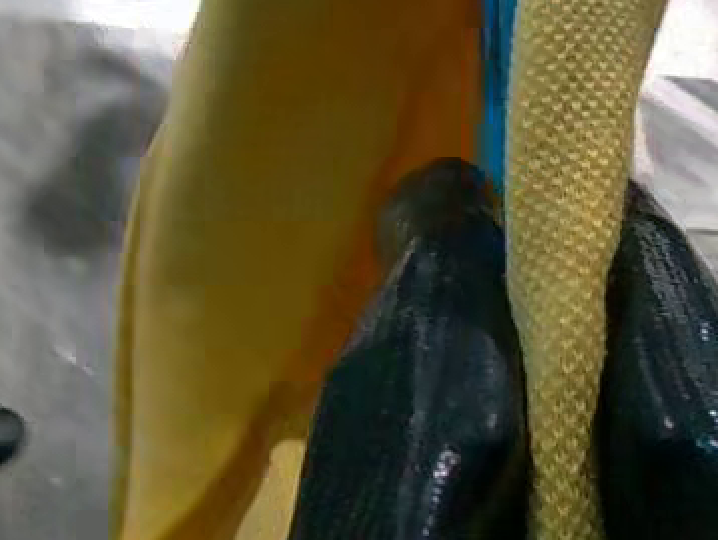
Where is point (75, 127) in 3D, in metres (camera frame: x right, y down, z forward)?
(-0.355, -0.182, 1.058)

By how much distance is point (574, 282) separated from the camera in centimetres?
6.0

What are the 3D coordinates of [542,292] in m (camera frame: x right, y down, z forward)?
(0.014, 0.002, 0.060)

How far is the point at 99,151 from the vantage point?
3.442 ft

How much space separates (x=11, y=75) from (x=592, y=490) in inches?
45.12

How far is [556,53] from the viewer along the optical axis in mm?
61

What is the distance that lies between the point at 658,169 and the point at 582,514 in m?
1.275

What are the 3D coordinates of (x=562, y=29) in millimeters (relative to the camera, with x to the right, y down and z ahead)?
(16, -19, 61)

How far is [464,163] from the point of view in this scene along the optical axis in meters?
0.078

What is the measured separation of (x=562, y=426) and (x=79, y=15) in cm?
120.8

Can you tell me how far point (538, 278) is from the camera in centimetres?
6.1

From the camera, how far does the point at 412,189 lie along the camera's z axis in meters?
0.077

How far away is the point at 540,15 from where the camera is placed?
0.203 feet

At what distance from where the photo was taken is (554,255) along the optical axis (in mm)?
60

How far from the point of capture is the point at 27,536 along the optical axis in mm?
852
